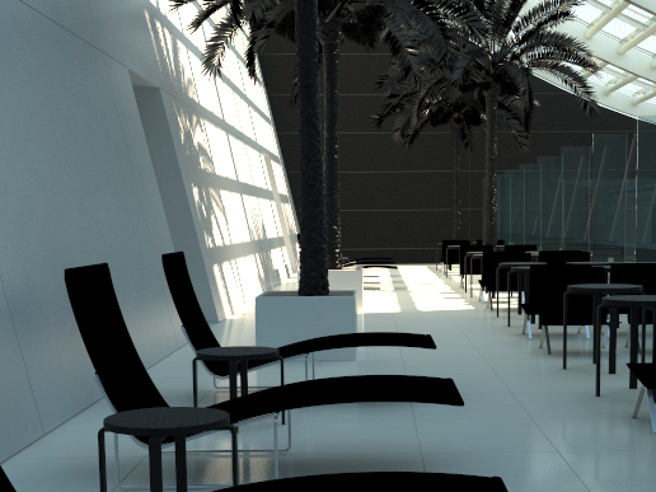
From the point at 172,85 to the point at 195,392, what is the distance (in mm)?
9775

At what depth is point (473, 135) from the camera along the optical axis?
35993 millimetres

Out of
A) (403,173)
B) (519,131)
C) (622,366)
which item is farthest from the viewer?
(403,173)

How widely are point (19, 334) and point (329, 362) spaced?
4.10 m

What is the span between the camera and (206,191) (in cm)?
1748

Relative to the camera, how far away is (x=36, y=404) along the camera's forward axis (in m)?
7.32

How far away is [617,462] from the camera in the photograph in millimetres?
6156

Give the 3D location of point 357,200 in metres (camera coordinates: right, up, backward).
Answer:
(0.99, 1.43, -36.21)

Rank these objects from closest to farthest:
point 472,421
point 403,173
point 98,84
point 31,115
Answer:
point 472,421, point 31,115, point 98,84, point 403,173

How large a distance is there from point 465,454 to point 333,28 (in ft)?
38.4

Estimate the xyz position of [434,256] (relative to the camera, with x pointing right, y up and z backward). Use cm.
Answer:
(347, -36, -3614)

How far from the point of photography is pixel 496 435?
23.0ft

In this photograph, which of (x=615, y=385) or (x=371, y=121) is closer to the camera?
(x=615, y=385)

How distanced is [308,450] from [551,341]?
6458mm

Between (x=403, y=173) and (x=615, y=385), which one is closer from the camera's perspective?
(x=615, y=385)

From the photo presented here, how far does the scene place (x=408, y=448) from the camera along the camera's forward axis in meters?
6.68

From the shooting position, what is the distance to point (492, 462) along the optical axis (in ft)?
20.4

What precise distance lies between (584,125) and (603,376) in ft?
89.8

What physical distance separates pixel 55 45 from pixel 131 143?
240cm

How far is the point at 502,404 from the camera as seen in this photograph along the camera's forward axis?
8.21 metres

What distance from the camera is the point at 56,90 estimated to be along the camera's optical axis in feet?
32.7

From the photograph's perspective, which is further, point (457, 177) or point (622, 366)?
point (457, 177)

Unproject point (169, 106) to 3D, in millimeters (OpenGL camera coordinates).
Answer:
(-2193, 1920, -15970)
